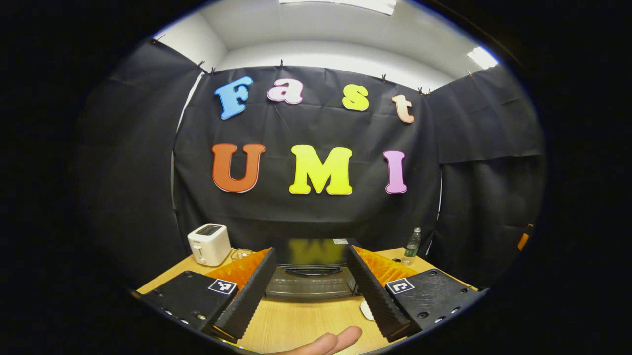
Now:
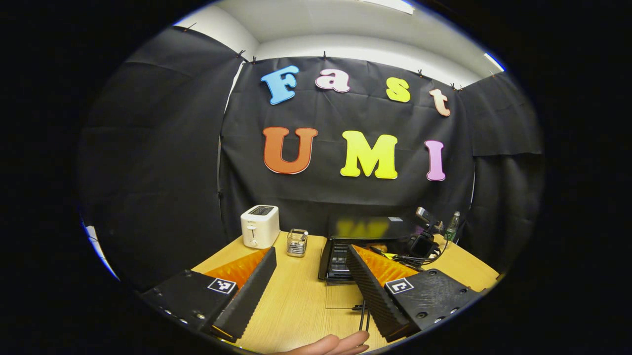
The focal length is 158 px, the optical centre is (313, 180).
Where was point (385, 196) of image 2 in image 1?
[340, 212]
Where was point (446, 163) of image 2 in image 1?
[408, 173]
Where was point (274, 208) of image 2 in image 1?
[222, 227]
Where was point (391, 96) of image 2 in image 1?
[347, 105]
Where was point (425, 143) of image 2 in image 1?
[384, 154]
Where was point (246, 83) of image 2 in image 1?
[201, 96]
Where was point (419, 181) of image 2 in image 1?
[377, 195]
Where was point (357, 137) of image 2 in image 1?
[307, 152]
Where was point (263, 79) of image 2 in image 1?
[217, 92]
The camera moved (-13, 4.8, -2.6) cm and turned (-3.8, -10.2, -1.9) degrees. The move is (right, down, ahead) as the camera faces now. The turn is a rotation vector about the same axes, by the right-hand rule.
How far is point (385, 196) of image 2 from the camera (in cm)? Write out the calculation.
Match in image 1: (340, 212)
Lens distortion: too large to triangulate
Depth by eye ≈ 80.7 cm
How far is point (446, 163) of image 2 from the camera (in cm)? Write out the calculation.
Match in image 1: (408, 173)
Lens distortion: too large to triangulate
Depth by eye ≈ 75.3 cm
